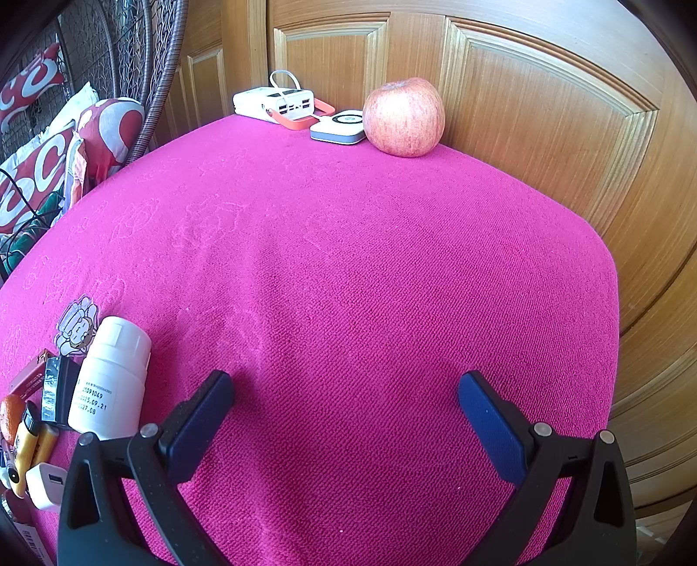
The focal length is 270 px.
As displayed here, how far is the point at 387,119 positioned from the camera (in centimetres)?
20.2

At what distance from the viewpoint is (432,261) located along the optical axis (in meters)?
0.16

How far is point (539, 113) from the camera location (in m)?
0.17

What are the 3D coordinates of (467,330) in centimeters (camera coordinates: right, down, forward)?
(6.3, 1.9, 12.8)

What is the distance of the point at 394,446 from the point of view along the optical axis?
0.319ft

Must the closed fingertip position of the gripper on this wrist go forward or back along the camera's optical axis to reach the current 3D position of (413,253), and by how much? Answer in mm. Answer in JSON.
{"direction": "forward", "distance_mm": 31}

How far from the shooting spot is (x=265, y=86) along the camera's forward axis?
37.9 cm

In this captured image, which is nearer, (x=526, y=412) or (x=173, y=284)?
(x=526, y=412)

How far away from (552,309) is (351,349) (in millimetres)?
130

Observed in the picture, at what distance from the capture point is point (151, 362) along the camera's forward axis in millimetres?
114

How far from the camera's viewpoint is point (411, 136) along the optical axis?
0.683 feet

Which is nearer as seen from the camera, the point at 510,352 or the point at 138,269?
the point at 510,352

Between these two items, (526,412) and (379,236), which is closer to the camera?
(526,412)

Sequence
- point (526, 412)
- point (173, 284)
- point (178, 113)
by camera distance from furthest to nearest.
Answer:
point (178, 113) → point (173, 284) → point (526, 412)

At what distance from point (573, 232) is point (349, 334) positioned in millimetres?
232

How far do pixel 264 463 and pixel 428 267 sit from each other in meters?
0.13

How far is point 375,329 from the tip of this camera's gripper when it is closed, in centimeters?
2.3

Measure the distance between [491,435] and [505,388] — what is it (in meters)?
0.04

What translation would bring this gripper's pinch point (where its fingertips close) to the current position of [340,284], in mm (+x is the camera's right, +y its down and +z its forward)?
(-4, -42, 17)

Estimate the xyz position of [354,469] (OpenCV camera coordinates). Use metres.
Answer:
(0.003, 0.070, 0.091)

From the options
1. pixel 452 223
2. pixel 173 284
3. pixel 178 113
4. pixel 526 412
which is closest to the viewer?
pixel 526 412

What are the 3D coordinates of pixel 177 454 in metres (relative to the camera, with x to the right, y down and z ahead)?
(-0.049, 0.047, 0.057)

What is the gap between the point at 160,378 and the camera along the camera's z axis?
109mm

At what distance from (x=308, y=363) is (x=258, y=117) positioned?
38.2 centimetres

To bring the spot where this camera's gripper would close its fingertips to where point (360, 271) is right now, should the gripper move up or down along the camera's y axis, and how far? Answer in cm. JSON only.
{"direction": "up", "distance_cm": 4.9}

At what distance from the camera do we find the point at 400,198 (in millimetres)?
194

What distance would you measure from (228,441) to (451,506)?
0.10 meters
